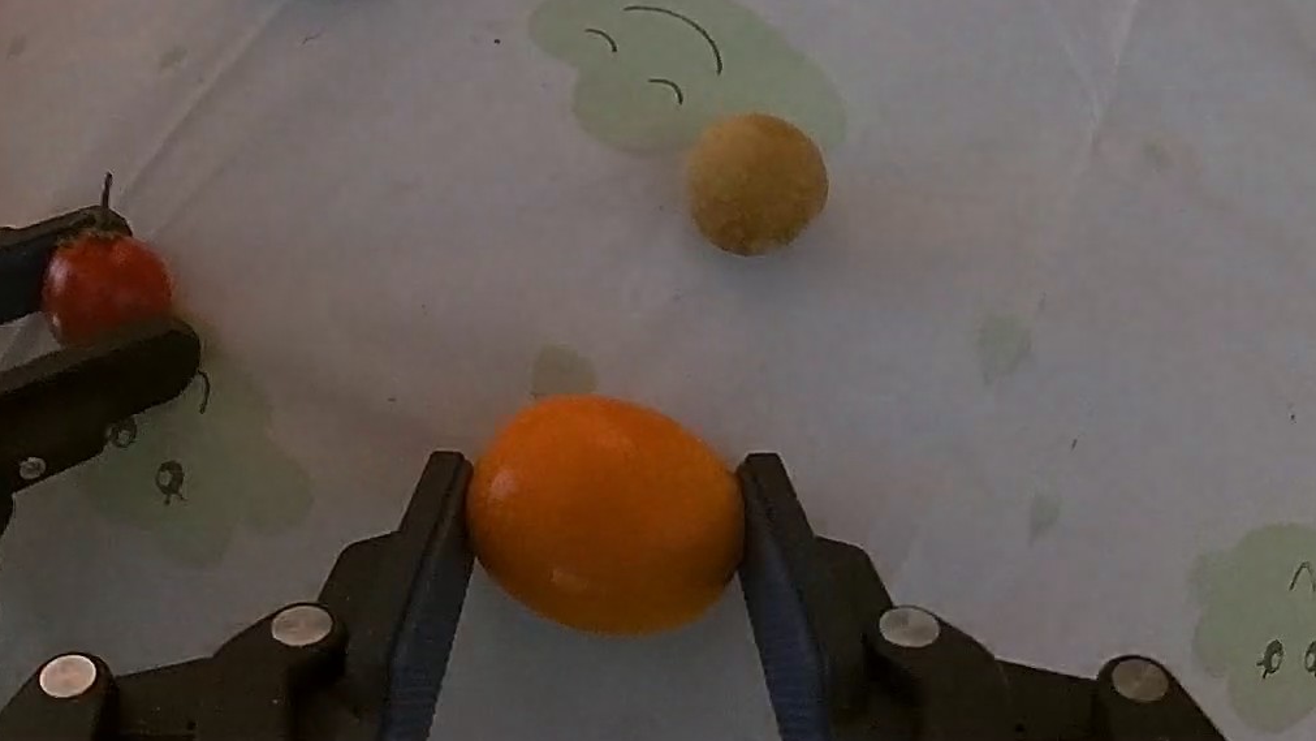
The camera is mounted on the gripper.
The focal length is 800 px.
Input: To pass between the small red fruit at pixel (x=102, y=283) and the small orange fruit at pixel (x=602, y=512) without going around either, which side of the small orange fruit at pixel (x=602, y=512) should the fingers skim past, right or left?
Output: left
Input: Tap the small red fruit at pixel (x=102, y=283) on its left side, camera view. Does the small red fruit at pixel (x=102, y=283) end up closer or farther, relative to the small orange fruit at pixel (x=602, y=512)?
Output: closer
